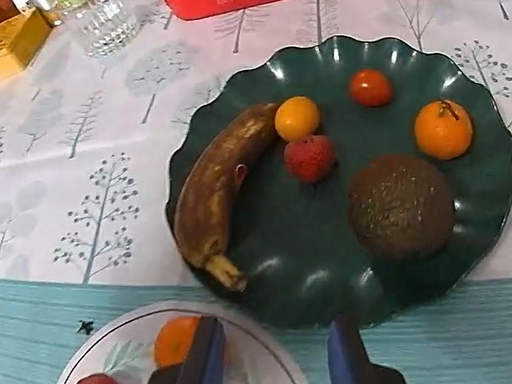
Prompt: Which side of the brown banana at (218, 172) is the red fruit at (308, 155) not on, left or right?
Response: left

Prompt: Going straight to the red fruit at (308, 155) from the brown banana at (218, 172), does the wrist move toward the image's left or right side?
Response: right

